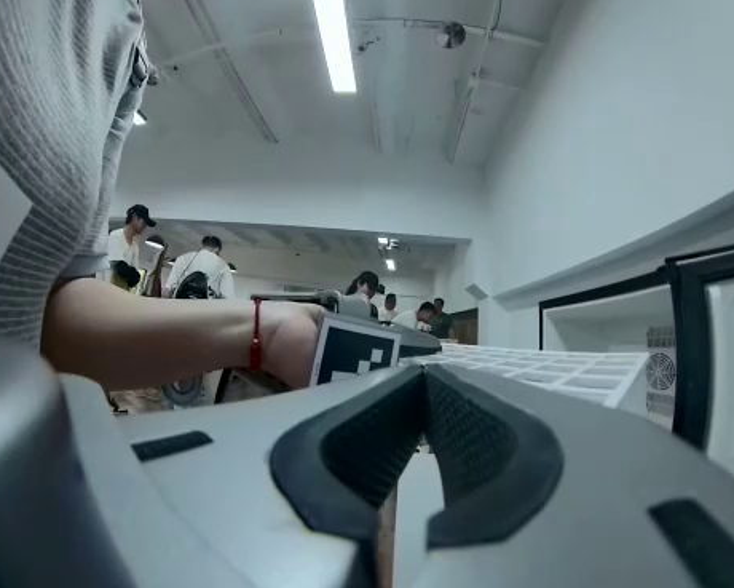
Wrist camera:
Operator: The point at column 265, row 59 or the point at column 378, row 184, farther from camera?
Robot: the point at column 378, row 184
Operator: What's the range from the camera to the point at column 268, row 213?
Robot: 2.74 m
Operator: How far is the point at column 605, row 254 away from the point at column 265, row 59?
Robot: 2.97 m
Operator: Which one is more in the foreground, the point at column 420, row 227 or the point at column 329, row 53?
Robot: the point at column 329, row 53
Operator: Say the depth of the point at column 356, row 192.
Robot: 2.59 m
